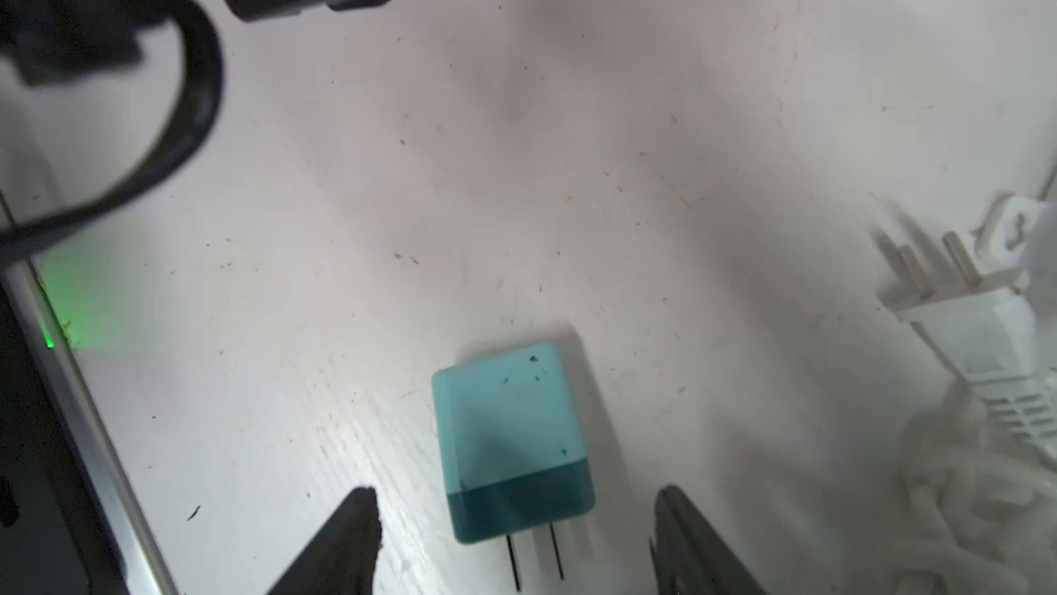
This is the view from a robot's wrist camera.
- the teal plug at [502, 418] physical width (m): 0.040
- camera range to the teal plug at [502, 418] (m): 0.133
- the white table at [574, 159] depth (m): 0.179
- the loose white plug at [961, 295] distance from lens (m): 0.138
